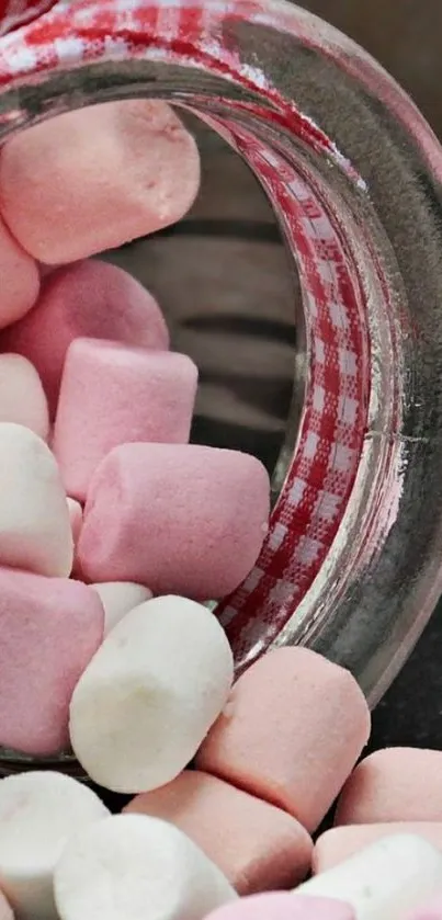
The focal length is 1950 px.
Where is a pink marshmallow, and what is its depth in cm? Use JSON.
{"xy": [174, 519], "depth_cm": 24.9}
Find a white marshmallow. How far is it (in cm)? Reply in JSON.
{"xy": [151, 695], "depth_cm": 22.7}
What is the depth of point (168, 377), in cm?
26.1
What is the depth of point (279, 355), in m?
0.31
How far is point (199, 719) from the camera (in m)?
0.23
